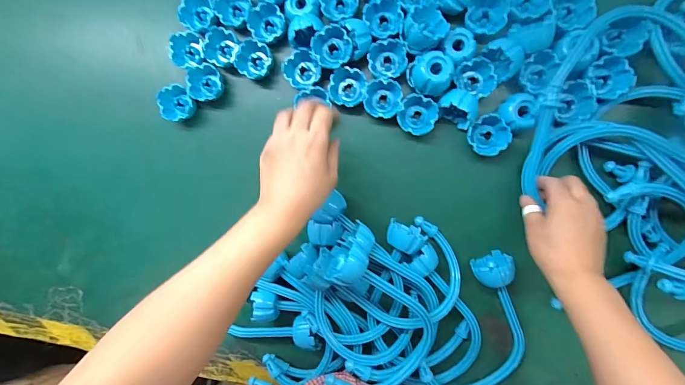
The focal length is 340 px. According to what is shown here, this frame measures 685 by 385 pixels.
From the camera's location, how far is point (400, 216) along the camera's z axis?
0.474m

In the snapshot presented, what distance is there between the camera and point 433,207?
46.3 cm

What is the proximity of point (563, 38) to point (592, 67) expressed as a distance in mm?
47

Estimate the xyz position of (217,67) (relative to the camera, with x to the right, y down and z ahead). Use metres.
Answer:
(-0.173, -0.173, 0.470)

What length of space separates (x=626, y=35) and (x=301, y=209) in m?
0.421

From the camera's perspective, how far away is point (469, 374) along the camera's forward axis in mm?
456

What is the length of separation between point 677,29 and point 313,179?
1.402 ft

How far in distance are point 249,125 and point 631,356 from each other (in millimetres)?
525

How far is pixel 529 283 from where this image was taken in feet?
1.526

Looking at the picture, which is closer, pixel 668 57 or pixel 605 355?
pixel 605 355

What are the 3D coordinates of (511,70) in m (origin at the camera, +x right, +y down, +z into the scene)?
(0.197, -0.142, 0.395)

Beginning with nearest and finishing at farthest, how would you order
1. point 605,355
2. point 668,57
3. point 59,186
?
1. point 605,355
2. point 668,57
3. point 59,186

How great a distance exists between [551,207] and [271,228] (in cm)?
29.1

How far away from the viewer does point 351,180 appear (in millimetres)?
476

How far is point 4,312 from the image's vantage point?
56.5 centimetres

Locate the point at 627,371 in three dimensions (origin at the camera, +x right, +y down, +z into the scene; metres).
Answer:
(0.223, 0.140, 0.266)

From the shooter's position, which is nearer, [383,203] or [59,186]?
[383,203]

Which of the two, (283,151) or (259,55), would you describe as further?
(259,55)

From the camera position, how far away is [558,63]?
1.297 ft

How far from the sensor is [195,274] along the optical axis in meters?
0.282

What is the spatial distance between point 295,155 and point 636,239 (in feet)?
1.332

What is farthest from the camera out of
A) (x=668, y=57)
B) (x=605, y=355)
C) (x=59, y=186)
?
(x=59, y=186)

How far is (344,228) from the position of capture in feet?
1.451
